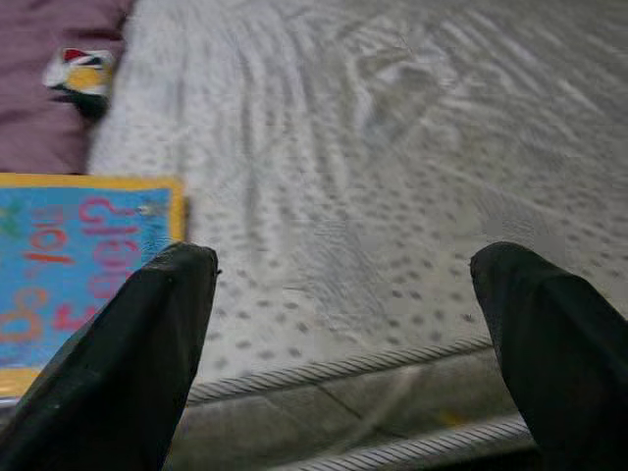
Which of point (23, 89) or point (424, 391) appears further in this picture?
point (23, 89)

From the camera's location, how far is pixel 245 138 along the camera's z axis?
0.410 m

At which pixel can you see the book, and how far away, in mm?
[69, 266], 275 mm

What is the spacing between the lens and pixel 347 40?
1.898ft

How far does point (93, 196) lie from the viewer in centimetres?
31.2

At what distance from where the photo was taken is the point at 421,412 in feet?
0.865

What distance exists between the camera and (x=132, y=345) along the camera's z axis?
60 millimetres

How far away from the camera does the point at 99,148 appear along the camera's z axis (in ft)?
1.283

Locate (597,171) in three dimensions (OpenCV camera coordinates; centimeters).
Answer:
(27.9, -6.1, 39.5)

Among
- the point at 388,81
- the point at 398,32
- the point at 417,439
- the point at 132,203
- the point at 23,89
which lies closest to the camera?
the point at 417,439

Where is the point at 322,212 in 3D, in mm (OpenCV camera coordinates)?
(6, -17, 342)

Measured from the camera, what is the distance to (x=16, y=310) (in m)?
0.251

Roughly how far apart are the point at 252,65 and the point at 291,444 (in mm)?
444

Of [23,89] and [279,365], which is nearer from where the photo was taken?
[279,365]

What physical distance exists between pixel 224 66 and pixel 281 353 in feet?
1.309

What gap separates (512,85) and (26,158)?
540 millimetres

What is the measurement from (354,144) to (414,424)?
0.262m

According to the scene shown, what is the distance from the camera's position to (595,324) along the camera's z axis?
0.063 meters
